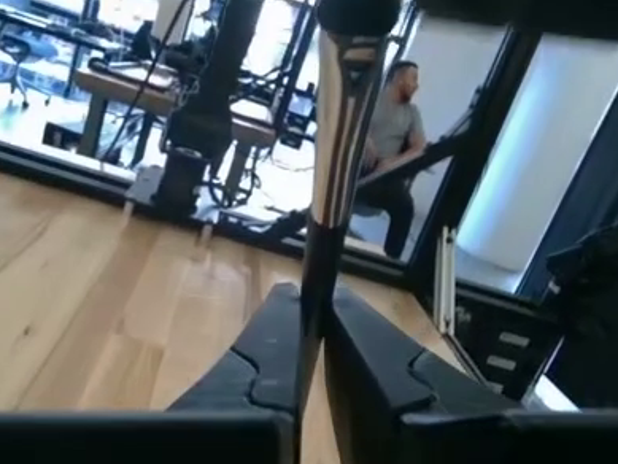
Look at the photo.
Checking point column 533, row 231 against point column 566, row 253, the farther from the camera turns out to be point column 533, row 231.
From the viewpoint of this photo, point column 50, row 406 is 0.3 m away.
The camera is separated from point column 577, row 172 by 2.8 m.
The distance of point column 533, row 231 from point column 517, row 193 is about 0.3 m.
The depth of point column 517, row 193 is 3.6 m.
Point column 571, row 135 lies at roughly 3.4 m from the camera.
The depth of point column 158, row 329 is 0.4 m.
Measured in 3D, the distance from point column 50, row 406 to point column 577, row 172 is 3.0 m.
